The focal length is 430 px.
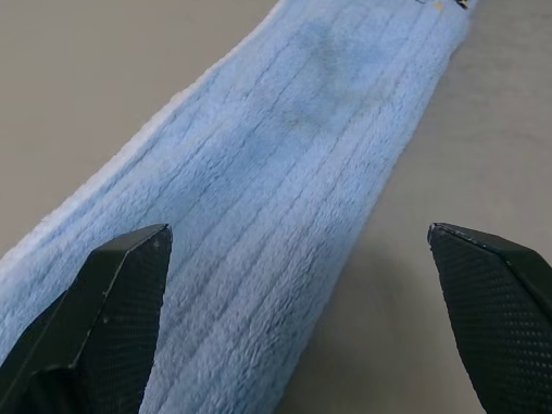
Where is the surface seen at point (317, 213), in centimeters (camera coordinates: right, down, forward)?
(1.4, 0.2, 14.8)

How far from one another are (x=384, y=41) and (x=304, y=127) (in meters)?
0.064

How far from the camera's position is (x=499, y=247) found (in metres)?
0.080

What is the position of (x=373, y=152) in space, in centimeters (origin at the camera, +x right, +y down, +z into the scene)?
(3.7, -2.1, 16.7)

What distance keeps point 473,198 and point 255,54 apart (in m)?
0.110

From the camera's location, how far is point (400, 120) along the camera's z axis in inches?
7.01

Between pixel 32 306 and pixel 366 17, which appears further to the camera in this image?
pixel 366 17

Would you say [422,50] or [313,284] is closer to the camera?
[313,284]

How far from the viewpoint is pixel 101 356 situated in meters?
0.063

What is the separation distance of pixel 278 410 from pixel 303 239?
0.052m

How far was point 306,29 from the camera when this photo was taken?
19.8cm

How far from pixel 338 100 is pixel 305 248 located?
0.072 meters

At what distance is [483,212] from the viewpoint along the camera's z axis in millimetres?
175

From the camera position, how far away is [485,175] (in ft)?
0.613

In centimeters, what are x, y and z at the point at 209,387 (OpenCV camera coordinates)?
(-1.8, 4.9, 11.5)

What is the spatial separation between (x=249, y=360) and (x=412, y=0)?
0.621 ft

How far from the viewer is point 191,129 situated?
0.162 m

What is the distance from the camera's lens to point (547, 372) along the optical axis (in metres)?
0.064

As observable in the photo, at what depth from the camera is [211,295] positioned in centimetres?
12.9

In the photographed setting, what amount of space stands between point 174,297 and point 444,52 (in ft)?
0.545

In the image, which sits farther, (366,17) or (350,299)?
(366,17)
